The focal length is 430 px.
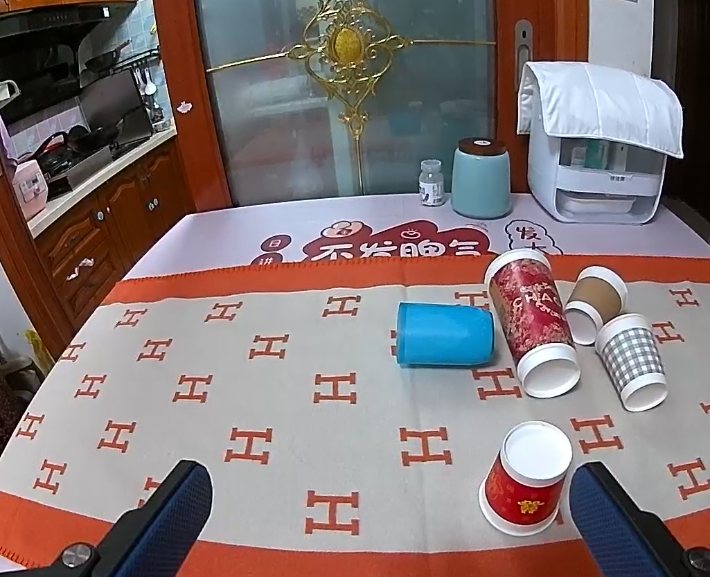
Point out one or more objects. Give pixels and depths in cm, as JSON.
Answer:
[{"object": "brown cup", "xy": [593, 304], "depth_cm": 44.4}, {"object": "tall red cup", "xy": [534, 322], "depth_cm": 40.9}, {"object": "small red paper cup", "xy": [524, 477], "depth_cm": 26.0}, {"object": "grey checked cup", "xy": [632, 363], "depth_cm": 36.1}, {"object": "teal canister", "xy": [482, 178], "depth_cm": 72.8}, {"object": "blue cup", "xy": [444, 335], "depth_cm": 43.3}]

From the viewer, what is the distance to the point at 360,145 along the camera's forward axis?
0.914 m

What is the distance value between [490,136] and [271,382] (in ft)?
2.347

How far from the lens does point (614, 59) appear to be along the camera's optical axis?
69.1 cm

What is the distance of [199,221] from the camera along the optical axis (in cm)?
92.6

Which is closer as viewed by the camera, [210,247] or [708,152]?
[210,247]

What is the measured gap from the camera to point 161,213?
2.096 metres

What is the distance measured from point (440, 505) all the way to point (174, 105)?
0.920 metres

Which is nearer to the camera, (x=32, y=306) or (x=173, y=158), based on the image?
(x=32, y=306)

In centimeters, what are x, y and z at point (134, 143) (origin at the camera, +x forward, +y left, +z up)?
(203.7, 121.6, 82.9)

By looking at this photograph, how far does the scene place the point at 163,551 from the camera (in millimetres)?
75

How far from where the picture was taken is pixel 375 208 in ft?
2.814

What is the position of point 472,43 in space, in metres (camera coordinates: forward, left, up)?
(0.761, -0.229, 0.520)

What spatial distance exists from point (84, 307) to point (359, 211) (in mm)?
1265

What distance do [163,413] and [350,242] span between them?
42.8cm

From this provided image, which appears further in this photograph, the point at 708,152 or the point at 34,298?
the point at 708,152

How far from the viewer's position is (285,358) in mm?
504

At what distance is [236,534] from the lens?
12.46 inches
